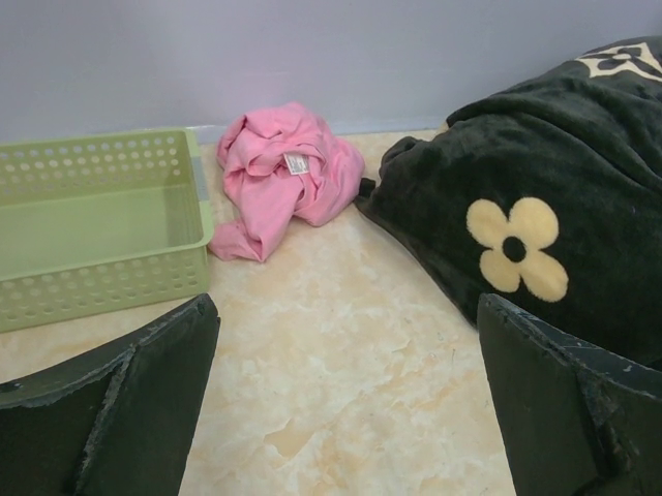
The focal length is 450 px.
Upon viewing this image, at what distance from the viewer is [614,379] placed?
0.255 feet

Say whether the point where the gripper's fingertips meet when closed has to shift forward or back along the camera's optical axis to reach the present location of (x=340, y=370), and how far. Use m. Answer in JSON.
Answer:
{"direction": "forward", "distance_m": 0.286}

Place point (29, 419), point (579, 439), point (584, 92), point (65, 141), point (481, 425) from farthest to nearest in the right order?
1. point (65, 141)
2. point (584, 92)
3. point (481, 425)
4. point (579, 439)
5. point (29, 419)

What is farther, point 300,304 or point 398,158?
point 398,158

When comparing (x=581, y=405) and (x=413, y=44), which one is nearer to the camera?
(x=581, y=405)

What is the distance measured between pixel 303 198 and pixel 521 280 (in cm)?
26.8

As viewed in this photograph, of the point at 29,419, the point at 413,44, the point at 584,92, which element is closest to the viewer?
the point at 29,419

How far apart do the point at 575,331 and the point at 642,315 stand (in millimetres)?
55

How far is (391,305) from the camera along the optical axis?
1.629ft

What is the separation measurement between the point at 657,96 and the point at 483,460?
417 millimetres

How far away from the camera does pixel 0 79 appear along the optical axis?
58.0cm

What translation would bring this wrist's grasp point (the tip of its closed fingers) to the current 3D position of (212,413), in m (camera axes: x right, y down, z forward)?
(-0.110, 0.127, 0.247)

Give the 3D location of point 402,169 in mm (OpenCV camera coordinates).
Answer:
(84, -91, 519)

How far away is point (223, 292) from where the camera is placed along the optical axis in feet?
1.609

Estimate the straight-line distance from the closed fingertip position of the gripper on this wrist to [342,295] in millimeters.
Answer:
353

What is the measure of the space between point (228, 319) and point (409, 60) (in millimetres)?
510

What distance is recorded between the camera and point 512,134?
44.4cm

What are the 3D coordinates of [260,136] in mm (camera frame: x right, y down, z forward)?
(-92, -144, 584)

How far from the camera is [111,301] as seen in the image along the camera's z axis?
1.462 ft

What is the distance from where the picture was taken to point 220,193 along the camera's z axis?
60.4 cm

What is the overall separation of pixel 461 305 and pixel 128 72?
1.755 ft

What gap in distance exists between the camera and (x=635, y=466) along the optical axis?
2.64 inches

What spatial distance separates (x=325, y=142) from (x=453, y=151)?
0.203m

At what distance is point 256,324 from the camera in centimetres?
46.5

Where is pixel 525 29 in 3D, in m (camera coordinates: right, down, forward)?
(0.326, -0.366, 0.731)

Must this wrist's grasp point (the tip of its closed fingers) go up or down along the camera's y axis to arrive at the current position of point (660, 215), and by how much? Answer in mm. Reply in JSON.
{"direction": "up", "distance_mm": 47}
